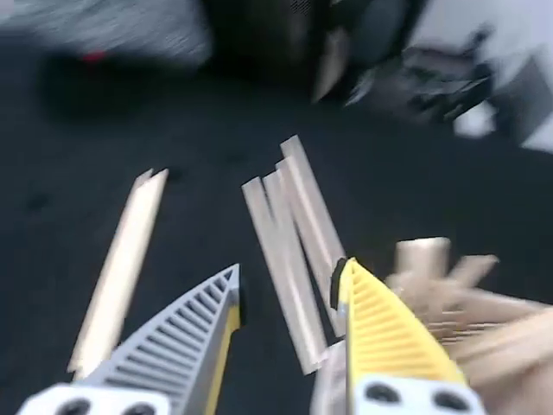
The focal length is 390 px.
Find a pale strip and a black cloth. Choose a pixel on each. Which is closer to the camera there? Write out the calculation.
Pale strip: at (100, 330), depth ≈ 32.0 cm
Black cloth: at (81, 131), depth ≈ 41.9 cm
Comparison: 32.0 < 41.9
Answer: pale strip
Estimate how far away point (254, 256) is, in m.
0.368
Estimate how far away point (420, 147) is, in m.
0.461
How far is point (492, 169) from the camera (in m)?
0.459
